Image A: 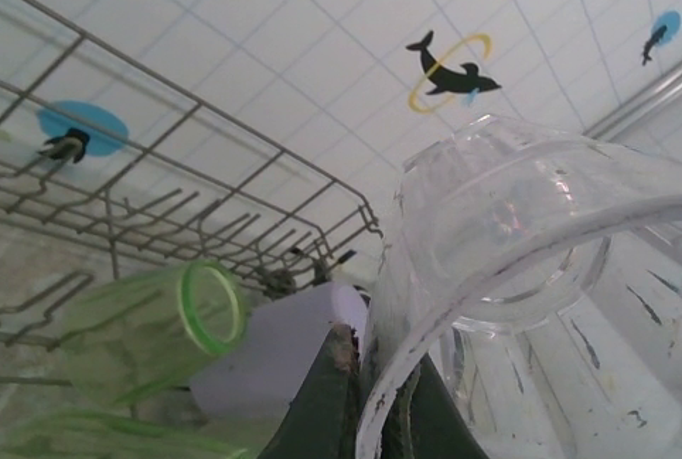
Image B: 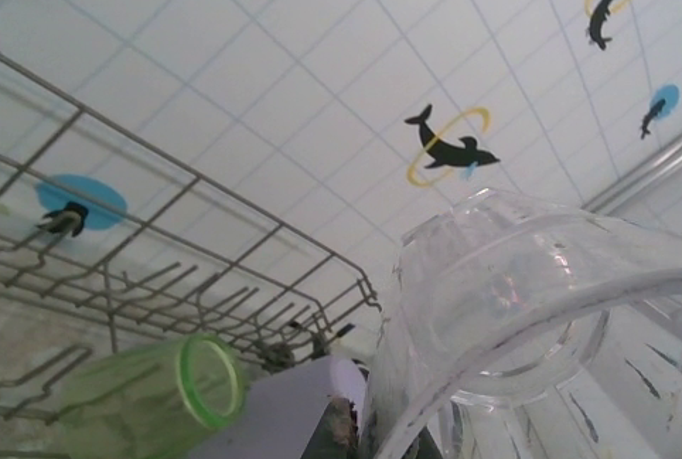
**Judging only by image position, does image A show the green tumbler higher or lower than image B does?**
higher

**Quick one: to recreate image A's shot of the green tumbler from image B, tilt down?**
yes

